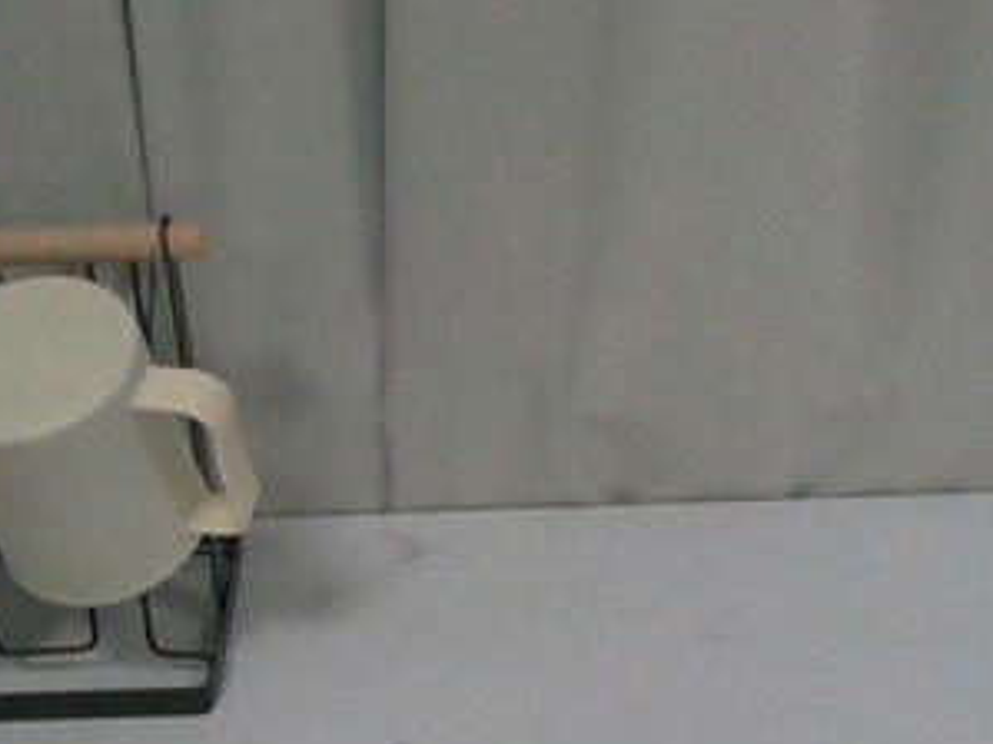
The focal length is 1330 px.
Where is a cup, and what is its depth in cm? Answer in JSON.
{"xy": [58, 420], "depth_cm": 41.9}
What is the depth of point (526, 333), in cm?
58.3
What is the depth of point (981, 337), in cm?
58.9
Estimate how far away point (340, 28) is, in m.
0.501
